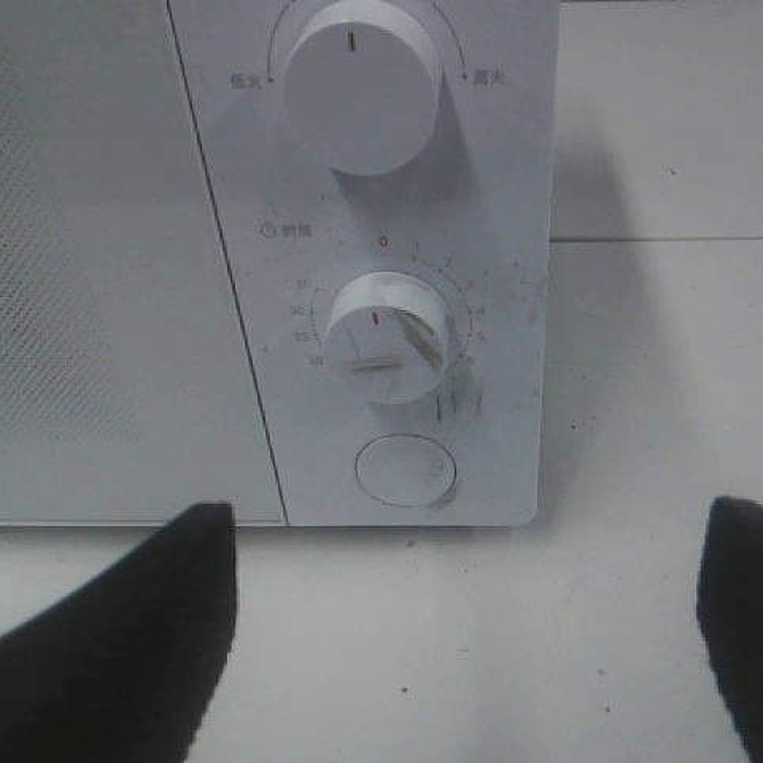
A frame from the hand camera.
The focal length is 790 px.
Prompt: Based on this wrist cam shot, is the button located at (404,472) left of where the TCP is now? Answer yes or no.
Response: yes

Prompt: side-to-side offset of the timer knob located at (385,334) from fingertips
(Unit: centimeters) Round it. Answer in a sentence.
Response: Lining my fingers up with the timer knob located at (385,334) takes a sideways move of 2 centimeters left.

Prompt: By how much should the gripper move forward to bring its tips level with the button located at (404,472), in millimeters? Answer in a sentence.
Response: Along the tool axis, the button located at (404,472) sits beyond the tool tip by 146 millimeters.

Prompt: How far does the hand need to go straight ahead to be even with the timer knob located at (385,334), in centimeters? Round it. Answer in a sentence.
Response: The gripper's remaining advance to be level with the timer knob located at (385,334) is 11 centimeters.

